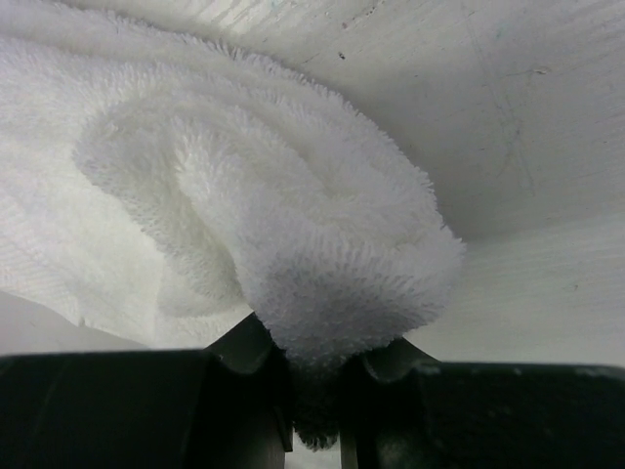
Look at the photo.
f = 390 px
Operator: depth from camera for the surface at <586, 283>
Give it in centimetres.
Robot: Approximately 14.1 cm.
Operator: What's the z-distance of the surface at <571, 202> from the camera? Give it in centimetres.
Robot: That's 12.2 cm.
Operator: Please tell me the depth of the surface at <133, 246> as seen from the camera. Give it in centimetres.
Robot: Depth: 18.2 cm.
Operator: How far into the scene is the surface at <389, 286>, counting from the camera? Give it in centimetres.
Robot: I'd estimate 8.4 cm.
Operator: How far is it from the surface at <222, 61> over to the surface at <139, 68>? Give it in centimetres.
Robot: 2.6 cm
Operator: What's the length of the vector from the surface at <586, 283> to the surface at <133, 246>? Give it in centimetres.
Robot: About 19.3 cm, straight-line.
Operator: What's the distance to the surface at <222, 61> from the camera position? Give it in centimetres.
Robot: That's 11.9 cm.
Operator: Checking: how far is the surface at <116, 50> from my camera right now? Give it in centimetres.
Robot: 12.2 cm, roughly.
